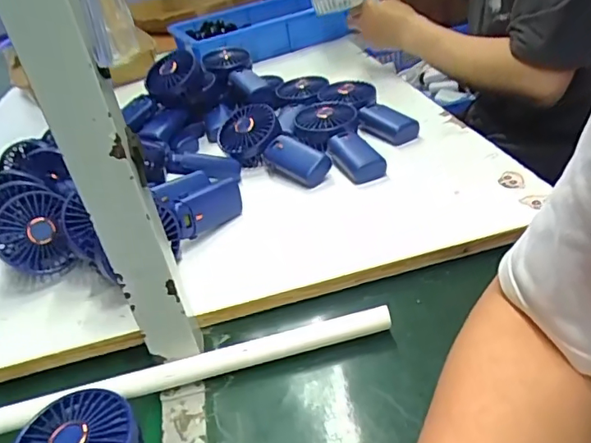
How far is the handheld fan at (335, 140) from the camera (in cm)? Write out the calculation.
Opposite edges: (301, 108), (385, 175)
Real size ≈ 14.3 cm
Apparent size = √((385 - 301)² + (175 - 108)²) = 107 px
Focal length ≈ 520 px
Distance = focal length × real size / apparent size = 520 × 14.3 / 107 = 69.5 cm
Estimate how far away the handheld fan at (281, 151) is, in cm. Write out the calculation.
Opposite edges: (229, 115), (319, 184)
Real size ≈ 15.3 cm
Apparent size = √((319 - 229)² + (184 - 115)²) = 113 px
Distance = focal length × real size / apparent size = 520 × 15.3 / 113 = 70.4 cm
